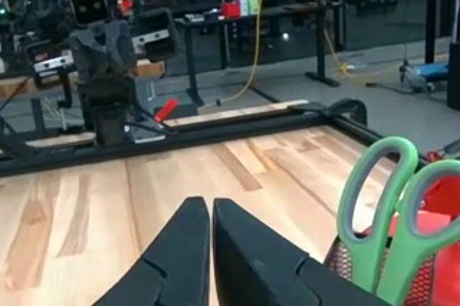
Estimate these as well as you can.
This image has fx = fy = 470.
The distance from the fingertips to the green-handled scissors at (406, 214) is nineteen centimetres.
